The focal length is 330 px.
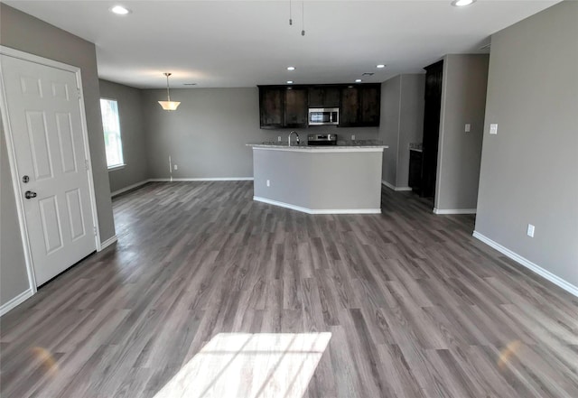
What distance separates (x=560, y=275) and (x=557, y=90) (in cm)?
166

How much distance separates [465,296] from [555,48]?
2.37 meters

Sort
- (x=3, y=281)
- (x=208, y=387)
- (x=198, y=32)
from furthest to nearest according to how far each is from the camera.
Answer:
(x=198, y=32)
(x=3, y=281)
(x=208, y=387)

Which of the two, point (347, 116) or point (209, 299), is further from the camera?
point (347, 116)

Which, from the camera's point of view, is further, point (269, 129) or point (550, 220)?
point (269, 129)

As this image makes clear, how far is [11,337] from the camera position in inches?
91.7

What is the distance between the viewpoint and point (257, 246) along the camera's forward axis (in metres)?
4.09

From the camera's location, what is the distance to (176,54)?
4.75m

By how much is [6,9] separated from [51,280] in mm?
2373

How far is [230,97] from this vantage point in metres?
8.64

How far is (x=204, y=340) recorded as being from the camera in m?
2.26

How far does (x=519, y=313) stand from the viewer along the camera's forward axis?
2.54m

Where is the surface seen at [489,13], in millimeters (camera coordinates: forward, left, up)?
(3215, -1926, 1782)

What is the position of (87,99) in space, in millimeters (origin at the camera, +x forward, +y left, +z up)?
(3805, 2299, 1132)

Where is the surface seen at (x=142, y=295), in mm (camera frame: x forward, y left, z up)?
(2902, 1275, -840)

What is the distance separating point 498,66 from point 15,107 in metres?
4.85

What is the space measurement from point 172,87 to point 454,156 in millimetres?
6823

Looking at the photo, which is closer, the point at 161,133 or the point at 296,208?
the point at 296,208

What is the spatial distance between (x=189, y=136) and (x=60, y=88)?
5.56 metres

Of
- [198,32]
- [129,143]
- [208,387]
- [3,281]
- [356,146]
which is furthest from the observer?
[129,143]

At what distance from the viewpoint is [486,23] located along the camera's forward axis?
11.5 ft

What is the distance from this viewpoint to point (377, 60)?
5441mm

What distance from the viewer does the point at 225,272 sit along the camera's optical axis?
3.37 m
